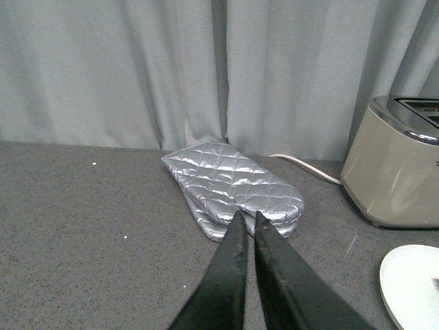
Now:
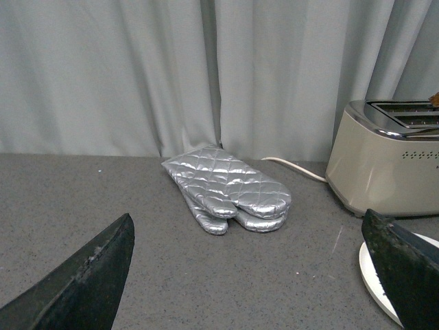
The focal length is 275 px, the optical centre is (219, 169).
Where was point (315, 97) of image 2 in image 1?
[333, 90]
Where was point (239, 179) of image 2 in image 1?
[245, 179]
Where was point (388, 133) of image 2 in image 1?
[420, 136]
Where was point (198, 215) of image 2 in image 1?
[200, 219]
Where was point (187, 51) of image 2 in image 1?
[193, 33]
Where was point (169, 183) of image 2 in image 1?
[168, 180]
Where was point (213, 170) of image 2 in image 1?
[218, 167]
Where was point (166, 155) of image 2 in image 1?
[166, 148]
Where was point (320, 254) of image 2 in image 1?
[335, 269]
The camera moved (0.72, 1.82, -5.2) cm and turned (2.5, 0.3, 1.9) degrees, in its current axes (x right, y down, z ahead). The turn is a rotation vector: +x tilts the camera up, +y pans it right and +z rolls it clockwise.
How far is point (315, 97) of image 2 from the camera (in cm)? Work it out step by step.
In image 1: (333, 90)
Lens distortion: small
Corrected for the turn = (333, 90) rotated by (-2.5, -0.3, -1.9) degrees = (328, 99)
Shift in x = 328 - 315 = 13 px
Pixels from centre = 328 - 219 = 109 px
Depth = (focal length · move right - pixels from centre · move ahead) / shift = (275 · 0.72 - 109 · (-5.2)) / 13 = (198 - (-566.8)) / 13 = 764.8 / 13 = 58.8 cm
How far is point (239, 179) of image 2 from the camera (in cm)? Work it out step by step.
In image 1: (245, 179)
Lens distortion: small
Corrected for the turn = (245, 179) rotated by (-2.5, -0.3, -1.9) degrees = (244, 190)
Shift in y = 190 - 179 = 11 px
Pixels from centre = 190 - 169 = 21 px
Depth = (focal length · move down - pixels from centre · move ahead) / shift = (275 · 1.82 - 21 · (-5.2)) / 11 = (500.5 - (-109.2)) / 11 = 609.7 / 11 = 55.4 cm
